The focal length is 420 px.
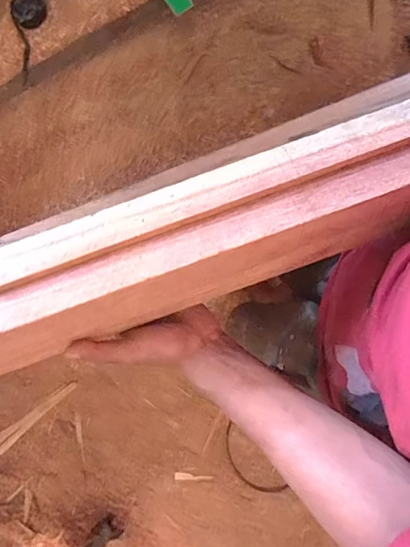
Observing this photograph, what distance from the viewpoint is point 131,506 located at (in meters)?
1.33

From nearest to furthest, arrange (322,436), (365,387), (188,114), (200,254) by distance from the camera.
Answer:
(200,254), (322,436), (365,387), (188,114)

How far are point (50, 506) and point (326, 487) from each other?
46.59 inches

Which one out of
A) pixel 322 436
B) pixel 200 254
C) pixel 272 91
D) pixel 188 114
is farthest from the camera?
pixel 272 91

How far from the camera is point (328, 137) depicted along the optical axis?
33.8 cm

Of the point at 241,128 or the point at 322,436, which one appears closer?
the point at 322,436

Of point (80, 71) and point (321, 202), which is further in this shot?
point (80, 71)

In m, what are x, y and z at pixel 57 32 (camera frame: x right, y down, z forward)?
(-0.281, -0.464, 0.725)

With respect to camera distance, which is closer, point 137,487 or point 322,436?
point 322,436

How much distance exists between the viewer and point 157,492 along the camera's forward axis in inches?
53.37

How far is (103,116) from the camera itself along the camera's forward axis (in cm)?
89.6

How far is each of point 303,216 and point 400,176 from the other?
0.267 feet

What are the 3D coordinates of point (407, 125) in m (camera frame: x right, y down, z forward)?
(0.158, -0.120, 0.338)

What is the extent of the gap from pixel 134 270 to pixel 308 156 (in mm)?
164

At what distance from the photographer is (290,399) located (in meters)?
0.41

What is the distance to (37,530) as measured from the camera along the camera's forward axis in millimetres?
1261

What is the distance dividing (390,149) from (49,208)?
806 mm

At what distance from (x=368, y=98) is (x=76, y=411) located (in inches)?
47.66

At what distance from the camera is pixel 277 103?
3.647 ft

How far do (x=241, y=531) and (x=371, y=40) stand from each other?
1.47 m

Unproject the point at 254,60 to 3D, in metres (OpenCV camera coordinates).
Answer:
(0.138, -0.611, 1.140)

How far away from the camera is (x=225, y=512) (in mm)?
1378

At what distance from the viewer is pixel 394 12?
1139mm
